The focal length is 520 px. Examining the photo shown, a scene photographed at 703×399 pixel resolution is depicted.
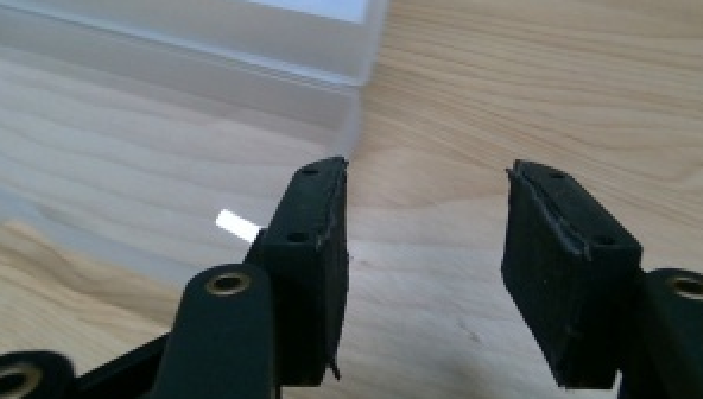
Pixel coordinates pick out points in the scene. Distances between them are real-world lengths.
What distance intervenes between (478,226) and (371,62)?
66 millimetres

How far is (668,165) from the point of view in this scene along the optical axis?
0.158 meters

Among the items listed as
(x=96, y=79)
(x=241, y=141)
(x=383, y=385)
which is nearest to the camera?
(x=383, y=385)

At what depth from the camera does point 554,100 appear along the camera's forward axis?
0.176m

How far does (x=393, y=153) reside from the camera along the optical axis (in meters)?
0.170

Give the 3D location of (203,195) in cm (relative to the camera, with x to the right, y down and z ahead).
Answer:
(-4.6, -0.1, 16.6)

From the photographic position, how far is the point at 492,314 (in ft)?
0.450

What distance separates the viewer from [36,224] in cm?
16.5

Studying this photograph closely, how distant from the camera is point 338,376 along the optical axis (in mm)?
131

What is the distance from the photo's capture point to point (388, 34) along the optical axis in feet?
0.660

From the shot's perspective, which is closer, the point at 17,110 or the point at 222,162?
the point at 222,162

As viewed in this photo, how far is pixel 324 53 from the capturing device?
167 mm

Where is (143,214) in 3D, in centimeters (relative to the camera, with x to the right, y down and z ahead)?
(-6.4, 0.5, 16.4)

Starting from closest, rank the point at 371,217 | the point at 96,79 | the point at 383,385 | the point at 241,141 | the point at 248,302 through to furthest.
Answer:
the point at 248,302 < the point at 383,385 < the point at 371,217 < the point at 241,141 < the point at 96,79

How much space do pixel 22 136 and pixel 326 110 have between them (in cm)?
10.6

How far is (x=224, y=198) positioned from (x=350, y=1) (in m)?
0.074

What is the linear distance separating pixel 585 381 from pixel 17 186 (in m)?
0.177

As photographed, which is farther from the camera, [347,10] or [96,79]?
[96,79]

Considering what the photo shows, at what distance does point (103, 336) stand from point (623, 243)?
0.431 feet

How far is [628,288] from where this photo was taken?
0.235ft

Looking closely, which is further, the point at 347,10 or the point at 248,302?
the point at 347,10

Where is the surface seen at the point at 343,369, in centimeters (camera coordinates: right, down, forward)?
(-0.2, 4.3, 13.3)

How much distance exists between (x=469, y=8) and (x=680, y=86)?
0.279ft
